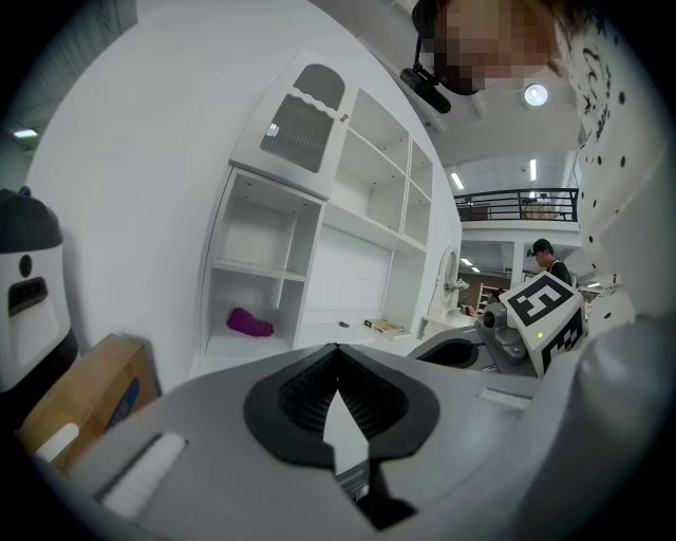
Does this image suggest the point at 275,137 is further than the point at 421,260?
No

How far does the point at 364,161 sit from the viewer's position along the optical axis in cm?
65.8

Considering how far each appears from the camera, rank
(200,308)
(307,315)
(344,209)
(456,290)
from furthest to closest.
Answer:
(456,290) > (307,315) > (344,209) > (200,308)

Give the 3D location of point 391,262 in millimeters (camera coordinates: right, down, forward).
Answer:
(363, -34, 1042)

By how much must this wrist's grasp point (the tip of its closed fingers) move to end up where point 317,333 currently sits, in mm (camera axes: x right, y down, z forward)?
(-95, 232, 549)

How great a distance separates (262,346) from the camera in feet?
1.482

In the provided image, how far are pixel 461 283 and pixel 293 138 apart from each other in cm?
221.4

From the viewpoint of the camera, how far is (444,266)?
1583 mm

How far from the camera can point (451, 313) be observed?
5.416 ft

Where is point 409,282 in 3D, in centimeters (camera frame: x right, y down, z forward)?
(43.8, 9.2, 92.2)

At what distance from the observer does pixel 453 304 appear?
171.0 cm

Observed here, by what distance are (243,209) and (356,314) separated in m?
0.776

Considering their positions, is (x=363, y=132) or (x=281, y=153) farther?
(x=363, y=132)

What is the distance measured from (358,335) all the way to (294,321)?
0.380 m

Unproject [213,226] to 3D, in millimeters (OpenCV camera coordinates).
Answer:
(-293, -98, 318)

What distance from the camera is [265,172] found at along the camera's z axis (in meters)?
0.357

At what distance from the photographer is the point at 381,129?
0.720m

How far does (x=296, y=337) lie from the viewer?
1.543 ft

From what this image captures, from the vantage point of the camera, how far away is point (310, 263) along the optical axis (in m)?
0.470

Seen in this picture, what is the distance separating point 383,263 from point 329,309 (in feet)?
1.531

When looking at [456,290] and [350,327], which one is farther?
[456,290]

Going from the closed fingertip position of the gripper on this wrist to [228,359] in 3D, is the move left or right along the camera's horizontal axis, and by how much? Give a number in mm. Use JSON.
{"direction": "left", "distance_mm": 295}

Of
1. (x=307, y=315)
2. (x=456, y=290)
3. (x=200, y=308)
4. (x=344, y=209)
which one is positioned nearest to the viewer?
(x=200, y=308)

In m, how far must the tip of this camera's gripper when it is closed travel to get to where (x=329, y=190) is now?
0.452

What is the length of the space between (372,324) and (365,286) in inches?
9.00

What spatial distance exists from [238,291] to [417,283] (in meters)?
0.917

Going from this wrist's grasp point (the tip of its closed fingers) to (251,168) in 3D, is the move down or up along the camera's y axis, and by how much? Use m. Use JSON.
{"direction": "up", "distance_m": 0.305}
